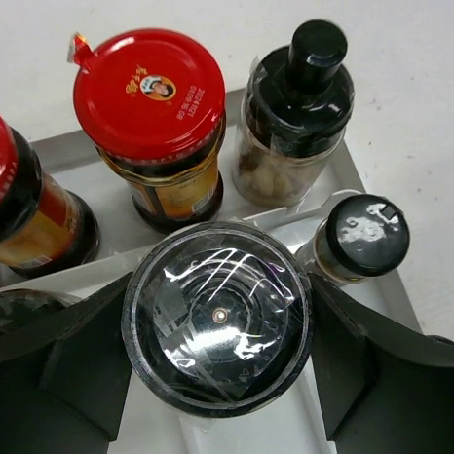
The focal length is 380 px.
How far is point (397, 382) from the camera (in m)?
0.065
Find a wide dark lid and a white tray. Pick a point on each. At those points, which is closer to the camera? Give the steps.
Wide dark lid: at (366, 229), depth ~ 17.9 cm
White tray: at (283, 435), depth ~ 25.2 cm
Depths: 17.9 < 25.2
Closer: wide dark lid
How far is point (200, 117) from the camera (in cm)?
16.1
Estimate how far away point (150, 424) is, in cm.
25.1
